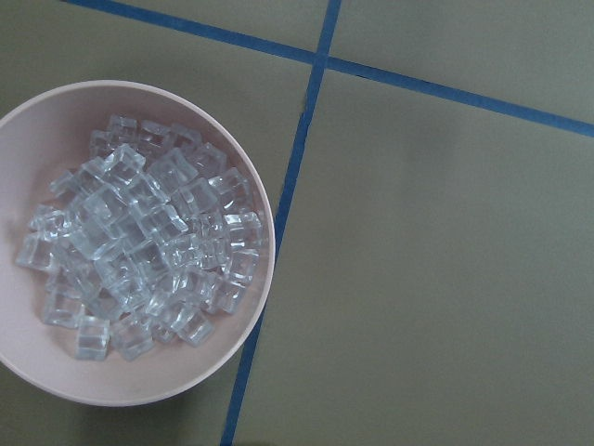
Which is nearer to us in this shot, the spot at pixel x=392, y=237 or the spot at pixel x=11, y=143?
The spot at pixel x=11, y=143.

Which is nearer to us in this shot, the spot at pixel x=183, y=154 or the spot at pixel x=183, y=29?
The spot at pixel x=183, y=154.

Is it more than 30 inches from the camera to the spot at pixel x=233, y=413?
No.

how far is it the spot at pixel x=392, y=237 to the spot at pixel x=183, y=154
I need it in inches.
About 7.2 inches.

How far off is the spot at pixel x=497, y=270 from whoever took this picture? I need it in inches.
About 14.6 inches.

